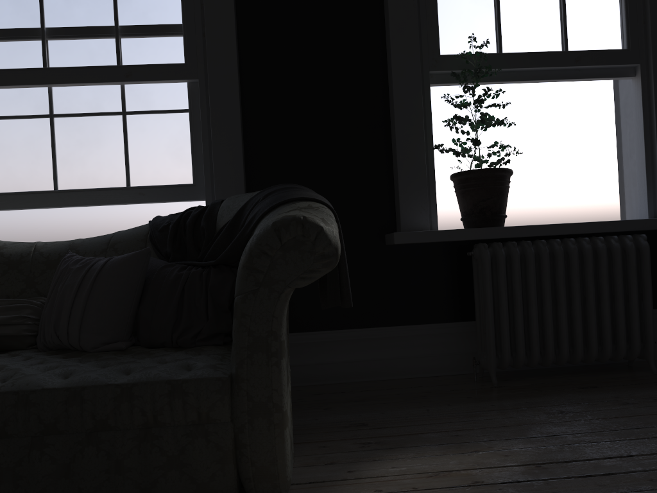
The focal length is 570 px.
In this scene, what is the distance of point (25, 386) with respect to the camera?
6.16ft

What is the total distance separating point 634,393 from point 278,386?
80.3 inches

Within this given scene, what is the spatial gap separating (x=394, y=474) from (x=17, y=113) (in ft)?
9.84

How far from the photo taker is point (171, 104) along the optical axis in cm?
348

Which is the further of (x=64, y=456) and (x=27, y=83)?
(x=27, y=83)

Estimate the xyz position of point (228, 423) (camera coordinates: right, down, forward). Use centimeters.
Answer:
(-33, 55, 190)

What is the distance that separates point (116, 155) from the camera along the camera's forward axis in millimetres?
3459

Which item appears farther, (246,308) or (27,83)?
(27,83)

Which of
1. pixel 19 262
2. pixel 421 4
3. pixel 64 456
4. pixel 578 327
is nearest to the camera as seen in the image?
pixel 64 456

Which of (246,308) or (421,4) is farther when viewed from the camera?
(421,4)

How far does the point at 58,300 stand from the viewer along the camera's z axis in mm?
2468

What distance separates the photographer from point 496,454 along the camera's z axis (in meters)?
2.18

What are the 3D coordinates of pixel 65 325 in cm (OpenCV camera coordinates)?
(-111, 28, 241)

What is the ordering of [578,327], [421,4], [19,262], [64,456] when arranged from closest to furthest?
1. [64,456]
2. [19,262]
3. [578,327]
4. [421,4]

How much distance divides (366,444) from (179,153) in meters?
2.09

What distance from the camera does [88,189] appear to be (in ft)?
11.2

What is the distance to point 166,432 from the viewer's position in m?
1.88

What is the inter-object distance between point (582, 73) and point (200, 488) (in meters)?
3.33

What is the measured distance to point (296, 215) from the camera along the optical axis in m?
1.90

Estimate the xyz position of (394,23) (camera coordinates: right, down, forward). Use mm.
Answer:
(401, -1430, 3471)

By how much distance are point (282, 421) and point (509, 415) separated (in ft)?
4.21

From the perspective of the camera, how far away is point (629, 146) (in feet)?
12.9

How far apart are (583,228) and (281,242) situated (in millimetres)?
2258
